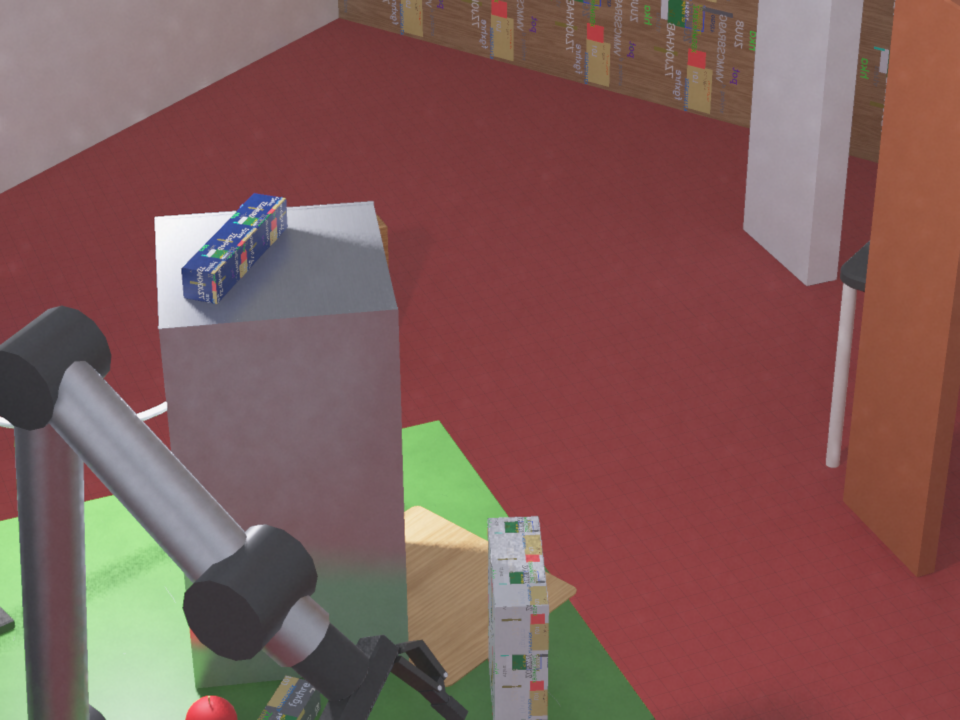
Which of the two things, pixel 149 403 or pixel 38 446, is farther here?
pixel 149 403

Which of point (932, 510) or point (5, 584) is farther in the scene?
point (932, 510)

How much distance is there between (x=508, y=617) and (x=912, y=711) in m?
1.59

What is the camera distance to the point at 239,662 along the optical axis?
8.108ft

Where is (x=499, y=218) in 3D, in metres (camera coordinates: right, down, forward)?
(0.049, -0.359, 5.261)

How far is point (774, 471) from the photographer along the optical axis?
429.6 cm

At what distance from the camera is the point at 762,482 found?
13.984 feet

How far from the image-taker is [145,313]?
4.87 m

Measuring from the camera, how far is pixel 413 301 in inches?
193.11

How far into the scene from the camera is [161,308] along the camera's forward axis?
2256 mm

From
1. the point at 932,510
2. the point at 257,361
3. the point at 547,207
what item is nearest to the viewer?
the point at 257,361

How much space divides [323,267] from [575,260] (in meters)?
2.77

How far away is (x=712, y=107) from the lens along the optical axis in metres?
5.75

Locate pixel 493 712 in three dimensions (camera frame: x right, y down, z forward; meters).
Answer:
(0.016, 0.410, 2.410)

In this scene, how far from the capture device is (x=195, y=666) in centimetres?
246.4

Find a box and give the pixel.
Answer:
[234,248]

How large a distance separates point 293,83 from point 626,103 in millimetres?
963

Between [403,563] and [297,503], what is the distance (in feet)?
0.51
